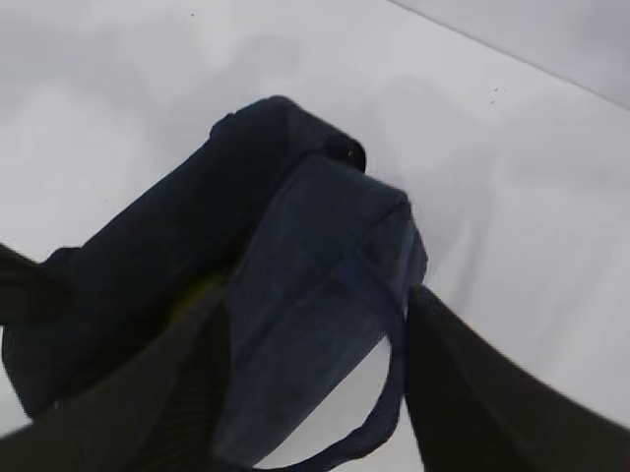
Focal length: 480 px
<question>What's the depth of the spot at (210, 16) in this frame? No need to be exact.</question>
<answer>approximately 53cm</answer>
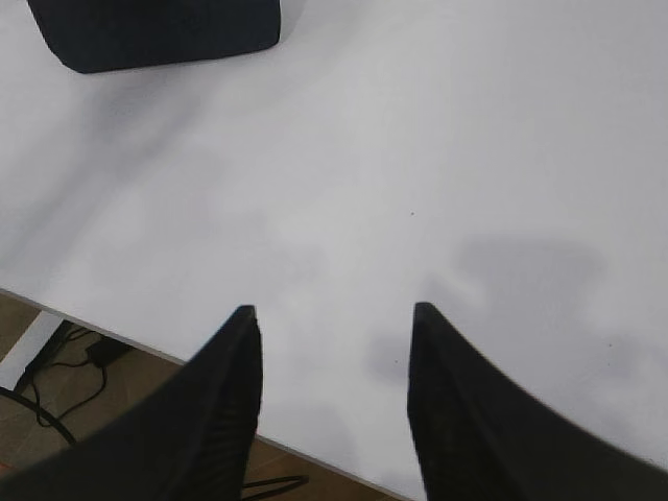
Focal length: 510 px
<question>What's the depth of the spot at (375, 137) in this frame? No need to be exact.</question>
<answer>approximately 47cm</answer>
